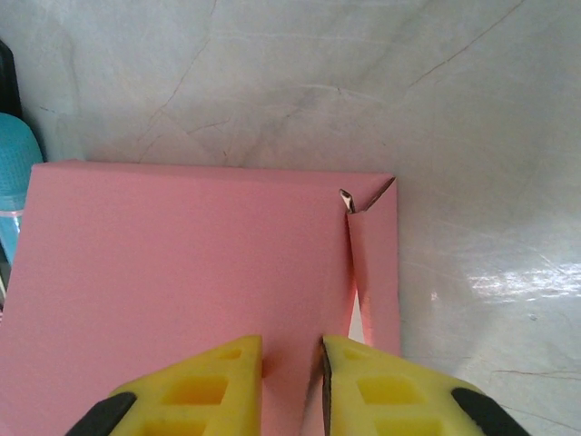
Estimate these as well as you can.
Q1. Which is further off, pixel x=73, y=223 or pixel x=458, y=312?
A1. pixel x=73, y=223

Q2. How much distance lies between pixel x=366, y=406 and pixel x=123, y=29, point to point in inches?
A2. 6.5 in

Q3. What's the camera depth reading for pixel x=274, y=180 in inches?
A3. 4.1 in

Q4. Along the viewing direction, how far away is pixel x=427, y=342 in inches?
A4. 5.1 in

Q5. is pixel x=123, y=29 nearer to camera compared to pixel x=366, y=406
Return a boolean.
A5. false

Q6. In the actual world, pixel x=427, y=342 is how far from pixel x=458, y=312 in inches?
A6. 0.8 in

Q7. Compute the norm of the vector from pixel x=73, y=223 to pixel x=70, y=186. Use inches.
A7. 0.7 in

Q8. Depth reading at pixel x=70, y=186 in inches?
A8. 6.4 in

